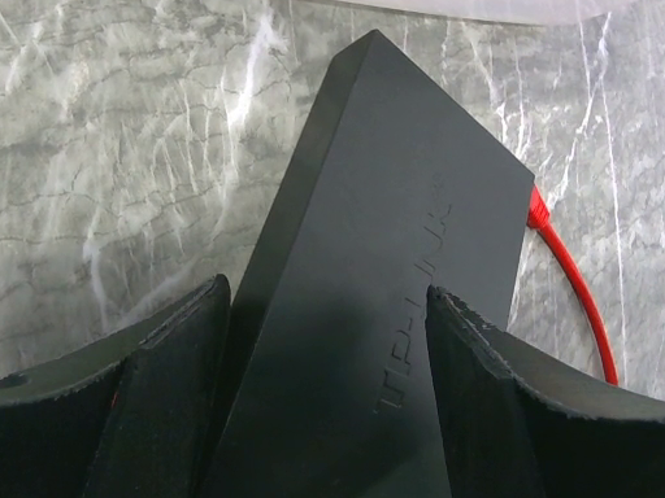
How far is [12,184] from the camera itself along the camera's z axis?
0.416ft

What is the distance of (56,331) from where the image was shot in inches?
5.08

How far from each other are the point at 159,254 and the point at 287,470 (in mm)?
69

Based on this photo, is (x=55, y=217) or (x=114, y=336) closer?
(x=114, y=336)

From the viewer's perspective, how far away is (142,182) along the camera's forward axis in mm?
146

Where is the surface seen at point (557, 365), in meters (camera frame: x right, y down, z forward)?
(0.040, 0.020, 0.088)

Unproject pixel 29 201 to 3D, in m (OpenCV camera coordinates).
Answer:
(-0.076, -0.012, 0.129)

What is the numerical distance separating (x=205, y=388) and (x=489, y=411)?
0.072 m

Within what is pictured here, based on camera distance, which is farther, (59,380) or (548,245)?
(548,245)

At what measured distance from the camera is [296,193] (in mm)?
156

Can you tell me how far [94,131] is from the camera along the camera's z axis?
0.139 m

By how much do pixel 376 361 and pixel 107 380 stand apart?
92 mm

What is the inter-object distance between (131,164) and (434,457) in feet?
0.427

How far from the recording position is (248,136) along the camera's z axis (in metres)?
0.167

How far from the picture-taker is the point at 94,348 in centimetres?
9.5

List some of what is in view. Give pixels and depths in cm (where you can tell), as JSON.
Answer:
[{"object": "red cable", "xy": [585, 292]}, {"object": "black TP-Link switch", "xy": [374, 310], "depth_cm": 15.7}]

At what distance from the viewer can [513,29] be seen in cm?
26.9

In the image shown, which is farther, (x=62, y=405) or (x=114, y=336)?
(x=114, y=336)
